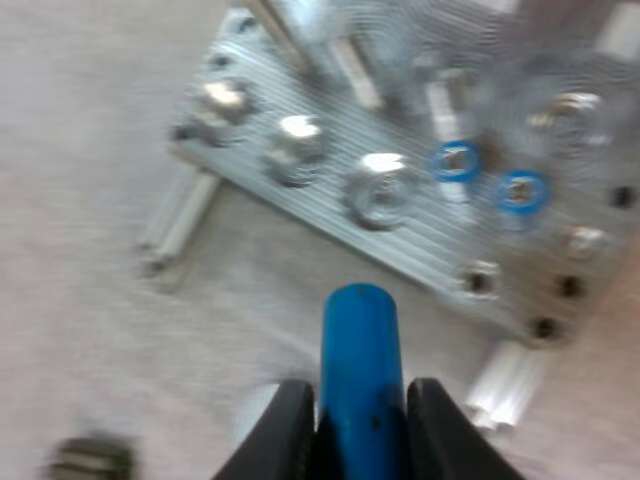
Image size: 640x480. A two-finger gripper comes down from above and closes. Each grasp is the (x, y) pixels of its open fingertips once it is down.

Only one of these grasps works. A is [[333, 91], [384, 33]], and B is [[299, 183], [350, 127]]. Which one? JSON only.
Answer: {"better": "A", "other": "misses"}

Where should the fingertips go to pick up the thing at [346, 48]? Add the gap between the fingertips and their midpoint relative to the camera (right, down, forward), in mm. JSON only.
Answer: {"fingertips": [[338, 27], [369, 93]], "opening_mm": 41, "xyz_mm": [13, -97, 312]}

